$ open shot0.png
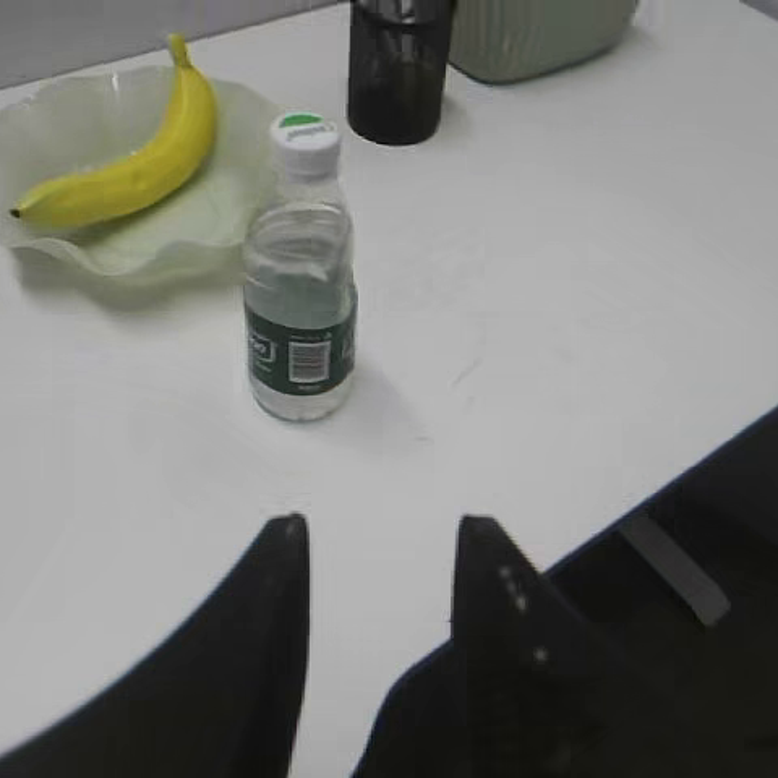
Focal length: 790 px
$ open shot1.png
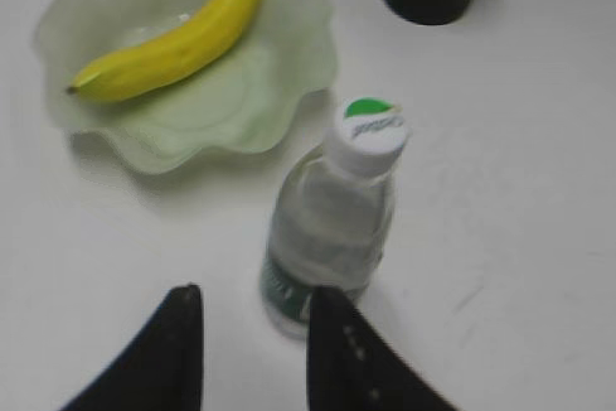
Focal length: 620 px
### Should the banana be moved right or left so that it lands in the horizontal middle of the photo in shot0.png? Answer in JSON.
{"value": "right"}

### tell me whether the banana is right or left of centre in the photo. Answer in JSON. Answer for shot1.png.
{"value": "left"}

